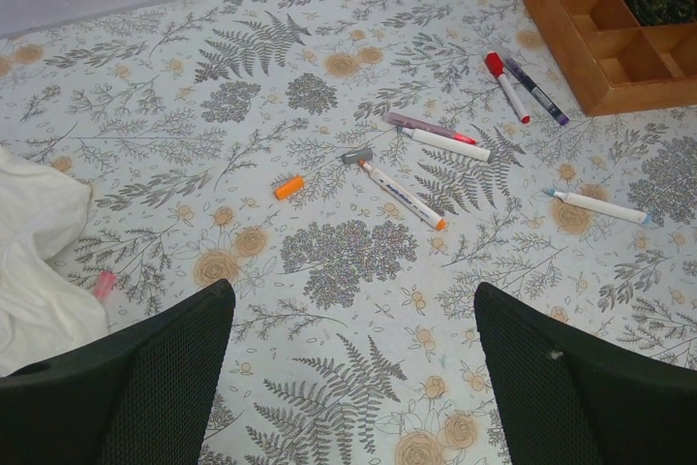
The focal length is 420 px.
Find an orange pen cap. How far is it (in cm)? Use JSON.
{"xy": [292, 186], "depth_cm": 41.6}
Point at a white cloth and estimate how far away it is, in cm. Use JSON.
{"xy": [25, 315], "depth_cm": 30.6}
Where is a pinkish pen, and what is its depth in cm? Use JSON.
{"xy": [392, 118], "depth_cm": 46.7}
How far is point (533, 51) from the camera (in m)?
0.546
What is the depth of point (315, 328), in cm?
36.7
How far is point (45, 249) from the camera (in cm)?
33.5
